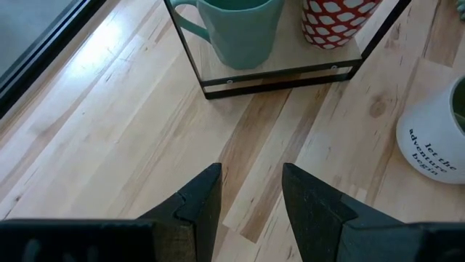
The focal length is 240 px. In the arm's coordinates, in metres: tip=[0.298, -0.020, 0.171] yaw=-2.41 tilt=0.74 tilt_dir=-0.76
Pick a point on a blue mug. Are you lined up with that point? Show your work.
Blue mug: at (240, 20)
Where the gripper would land if lowered straight down: (255, 208)
Offset right in the image ~ -0.009 m
Offset up in the image ~ 0.149 m
Image right, in the arm's axes = (cos(yaw), sin(yaw)) = (cos(-2.41), sin(-2.41)) = (-0.744, -0.668)
Image up, in the arm's axes = (-sin(yaw), cos(yaw)) = (0.668, -0.744)
Move = offset right * image right + offset up * image up = -0.009 * (-0.744, -0.668) + 0.149 * (0.668, -0.744) = (0.106, -0.105) m
New position = tip + move = (0.298, -0.020) + (0.106, -0.105) = (0.404, -0.125) m
Length of the move = sqrt(0.106**2 + (-0.105)**2) = 0.149 m
Lined up (within 0.02 m)? 0.149 >= 0.02, so no
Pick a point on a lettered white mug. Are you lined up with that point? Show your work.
Lettered white mug: at (430, 133)
Where the gripper would land if lowered straight down: (255, 208)
Offset right in the image ~ 0.174 m
Offset up in the image ~ 0.063 m
Image right, in the arm's axes = (cos(yaw), sin(yaw)) = (cos(-2.41), sin(-2.41)) = (-0.744, -0.668)
Image up, in the arm's axes = (-sin(yaw), cos(yaw)) = (0.668, -0.744)
Move = offset right * image right + offset up * image up = 0.174 * (-0.744, -0.668) + 0.063 * (0.668, -0.744) = (-0.087, -0.163) m
New position = tip + move = (0.298, -0.020) + (-0.087, -0.163) = (0.211, -0.183) m
Length of the move = sqrt((-0.087)**2 + (-0.163)**2) = 0.185 m
Lined up (within 0.02 m)? 0.185 >= 0.02, so no
